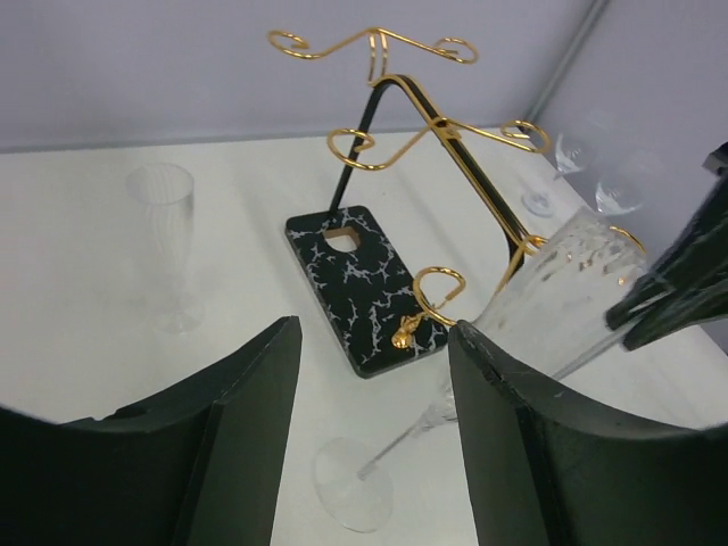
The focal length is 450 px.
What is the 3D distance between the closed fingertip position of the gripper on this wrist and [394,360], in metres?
0.41

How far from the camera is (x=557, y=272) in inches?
7.37

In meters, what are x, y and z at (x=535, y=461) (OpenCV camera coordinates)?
(0.026, 0.029, 0.069)

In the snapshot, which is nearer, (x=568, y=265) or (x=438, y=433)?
(x=568, y=265)

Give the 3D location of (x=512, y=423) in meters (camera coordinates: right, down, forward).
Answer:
(0.026, 0.027, 0.079)

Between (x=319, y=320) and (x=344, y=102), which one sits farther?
(x=344, y=102)

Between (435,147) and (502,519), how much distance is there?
2.848ft

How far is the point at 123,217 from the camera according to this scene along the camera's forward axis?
1.965 ft

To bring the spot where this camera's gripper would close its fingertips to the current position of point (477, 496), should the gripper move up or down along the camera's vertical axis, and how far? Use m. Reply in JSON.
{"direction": "down", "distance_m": 0.036}

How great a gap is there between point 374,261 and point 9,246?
0.46m

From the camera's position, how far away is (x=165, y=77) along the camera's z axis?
2.163 ft

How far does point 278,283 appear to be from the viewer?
0.59 metres

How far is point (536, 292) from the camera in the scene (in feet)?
0.64

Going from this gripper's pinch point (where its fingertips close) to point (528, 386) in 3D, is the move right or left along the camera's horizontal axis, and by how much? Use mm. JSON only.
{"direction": "right", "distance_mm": 31}

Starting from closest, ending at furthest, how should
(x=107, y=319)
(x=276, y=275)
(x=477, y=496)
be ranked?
(x=477, y=496)
(x=107, y=319)
(x=276, y=275)

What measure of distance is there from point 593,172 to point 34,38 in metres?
1.00

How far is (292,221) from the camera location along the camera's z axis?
64.9cm

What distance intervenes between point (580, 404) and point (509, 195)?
2.722ft

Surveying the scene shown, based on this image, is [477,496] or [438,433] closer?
[477,496]

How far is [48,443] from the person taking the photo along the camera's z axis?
0.04 metres

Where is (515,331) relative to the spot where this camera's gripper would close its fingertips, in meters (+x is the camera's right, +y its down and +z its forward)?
(0.065, 0.007, 0.051)

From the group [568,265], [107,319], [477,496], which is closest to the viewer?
[477,496]

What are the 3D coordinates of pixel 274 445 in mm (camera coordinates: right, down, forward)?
(-24, 44, 114)

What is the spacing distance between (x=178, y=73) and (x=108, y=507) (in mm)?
741

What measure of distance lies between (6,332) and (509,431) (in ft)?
1.86

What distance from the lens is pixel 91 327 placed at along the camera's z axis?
495 millimetres

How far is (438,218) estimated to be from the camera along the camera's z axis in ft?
2.49
